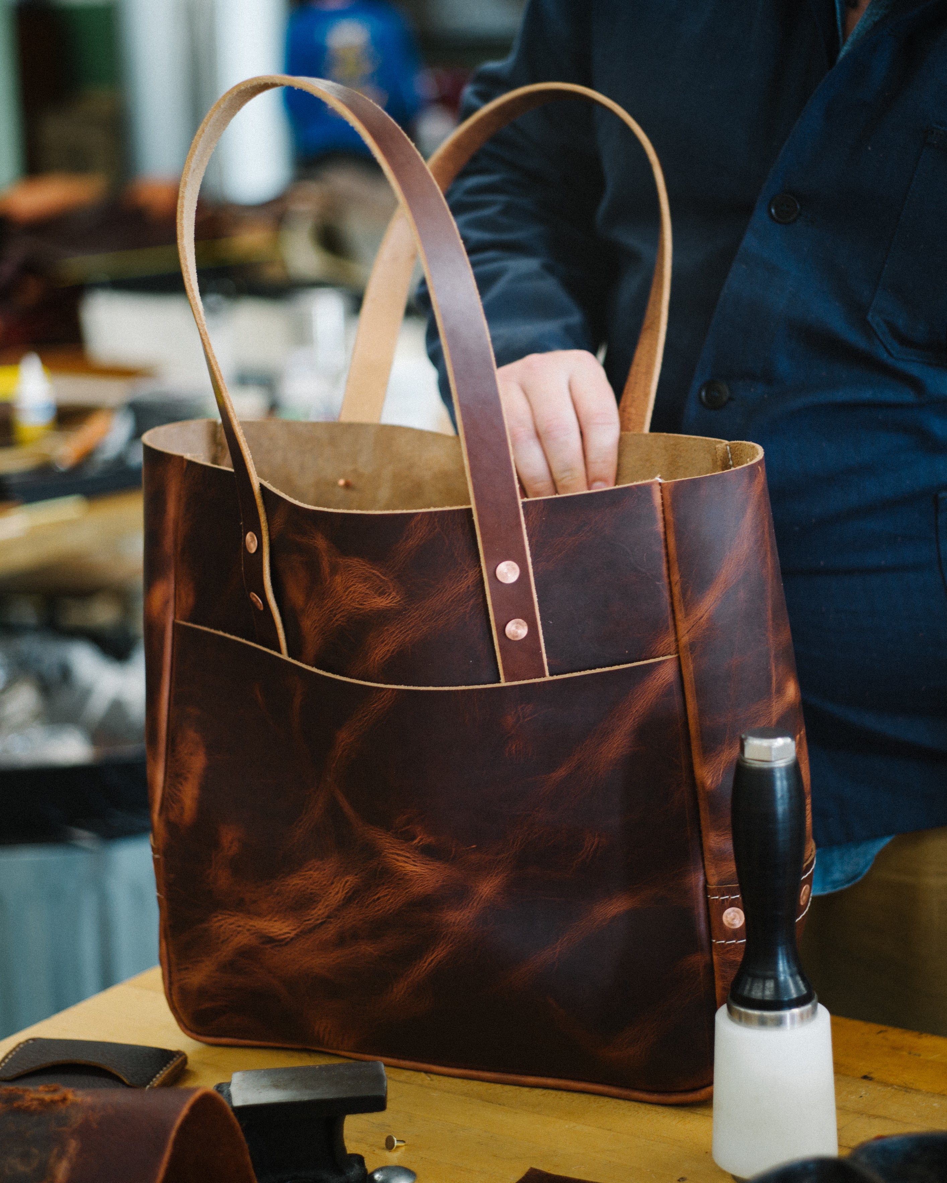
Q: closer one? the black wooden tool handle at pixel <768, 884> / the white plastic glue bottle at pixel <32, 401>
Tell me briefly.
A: The closer one is the black wooden tool handle.
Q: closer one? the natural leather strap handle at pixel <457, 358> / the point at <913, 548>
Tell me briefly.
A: The closer one is the natural leather strap handle at pixel <457, 358>.
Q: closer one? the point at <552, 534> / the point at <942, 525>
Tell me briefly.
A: The closer one is the point at <552, 534>.
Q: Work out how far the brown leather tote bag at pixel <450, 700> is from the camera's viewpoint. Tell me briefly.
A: Estimated at 3.9 feet.
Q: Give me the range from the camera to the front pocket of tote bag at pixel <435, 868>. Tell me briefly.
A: That's 4.0 feet.
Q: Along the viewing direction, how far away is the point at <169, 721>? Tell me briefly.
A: I'd say 4.3 feet.
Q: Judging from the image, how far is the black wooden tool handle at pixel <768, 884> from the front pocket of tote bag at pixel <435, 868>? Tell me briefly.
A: About 0.7 feet apart.
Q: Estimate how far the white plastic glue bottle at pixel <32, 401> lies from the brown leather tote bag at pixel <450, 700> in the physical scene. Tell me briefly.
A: Just about 5.3 feet.
